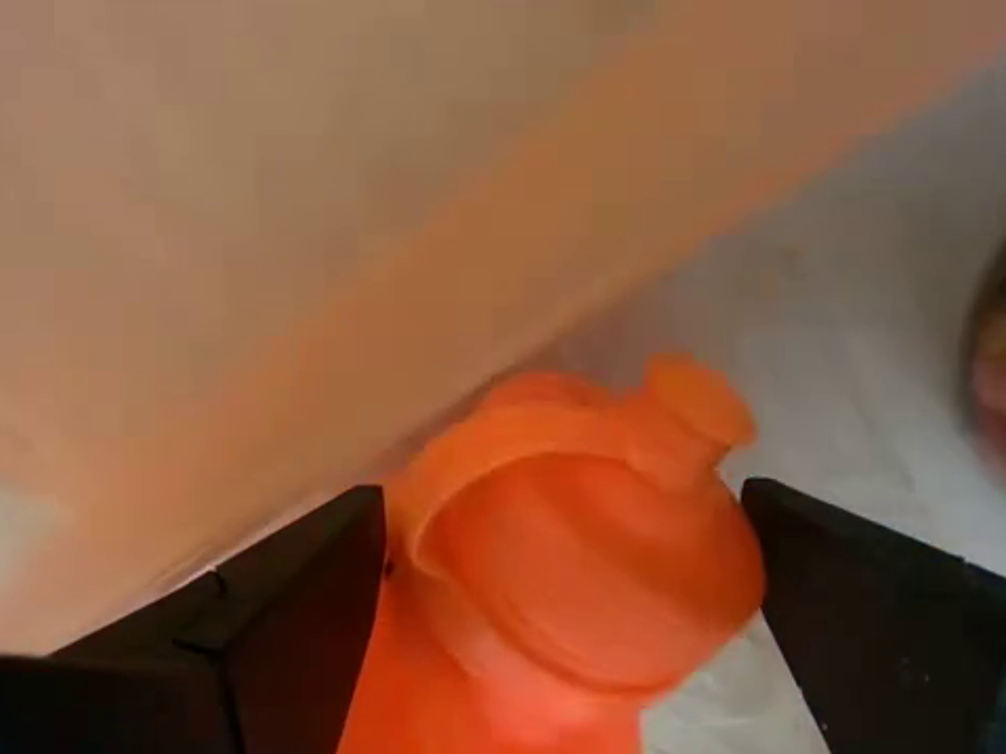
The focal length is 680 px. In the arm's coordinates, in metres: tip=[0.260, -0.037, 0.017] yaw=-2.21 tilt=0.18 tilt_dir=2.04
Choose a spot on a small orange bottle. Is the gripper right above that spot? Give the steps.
Small orange bottle: pixel (574, 568)
Going straight down, the gripper lands at: (559, 503)
Error right in the picture ≈ 0.002 m
Error up in the picture ≈ 0.003 m
Picture right, in the arm's axes = (cos(yaw), sin(yaw)) = (cos(-2.21), sin(-2.21)) = (-0.597, -0.803)
Picture up, in the arm's axes = (-sin(yaw), cos(yaw)) = (0.803, -0.597)
Move = error right × picture right + error up × picture up = 0.002 × (-0.597, -0.803) + 0.003 × (0.803, -0.597) = (0.001, -0.003) m
Target = tip + move = (0.260, -0.037) + (0.001, -0.003) = (0.261, -0.040) m
Length of the move = √(0.001² + (-0.003)²) = 0.003 m
Lined up (within 0.02 m)? 0.003 < 0.02, so yes
